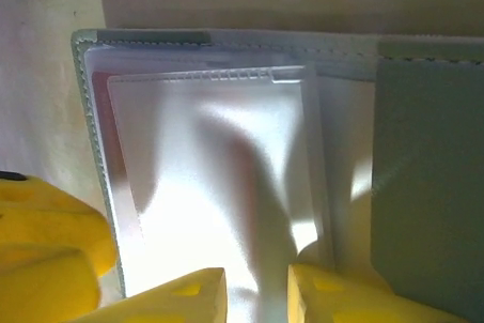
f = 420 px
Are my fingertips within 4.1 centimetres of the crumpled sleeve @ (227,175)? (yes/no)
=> Yes.
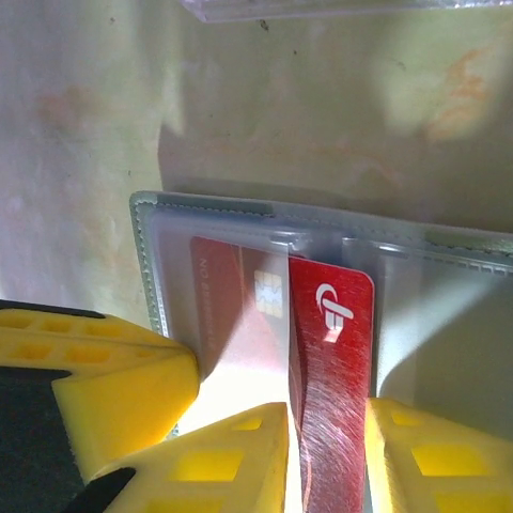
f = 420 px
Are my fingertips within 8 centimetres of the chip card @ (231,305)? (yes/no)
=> Yes.
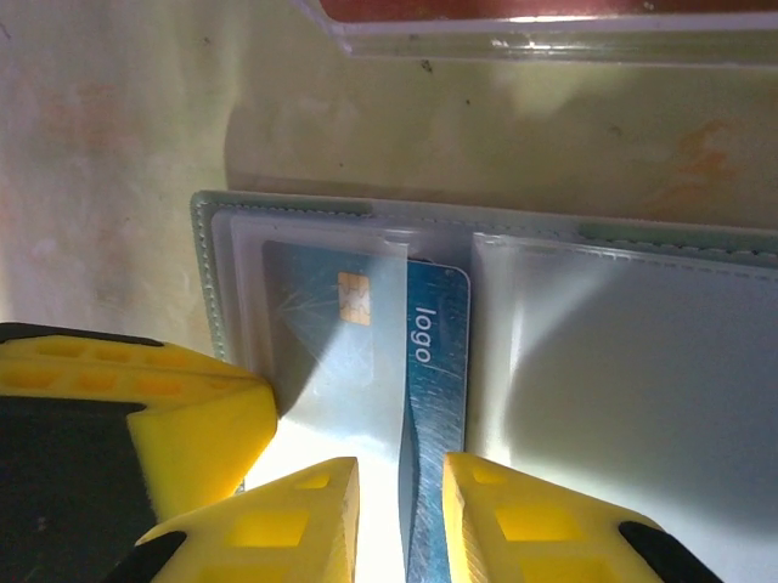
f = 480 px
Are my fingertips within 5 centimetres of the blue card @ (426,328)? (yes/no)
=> Yes.
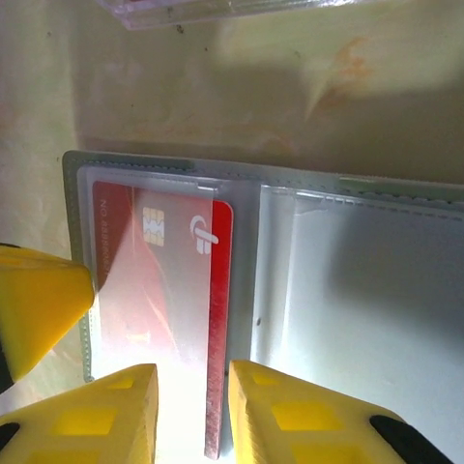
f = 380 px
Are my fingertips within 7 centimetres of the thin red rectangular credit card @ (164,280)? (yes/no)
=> Yes.
